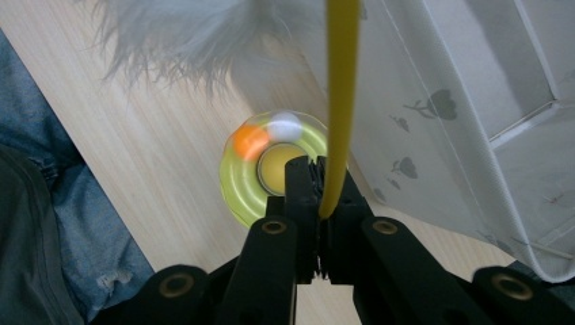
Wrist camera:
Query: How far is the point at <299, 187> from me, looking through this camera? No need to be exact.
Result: around 9 cm
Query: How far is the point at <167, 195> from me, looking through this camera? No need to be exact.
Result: around 32 cm
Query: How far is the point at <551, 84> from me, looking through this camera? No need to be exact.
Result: around 37 cm
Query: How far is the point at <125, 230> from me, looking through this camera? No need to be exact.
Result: around 34 cm
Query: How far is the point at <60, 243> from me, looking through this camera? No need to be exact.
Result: around 33 cm
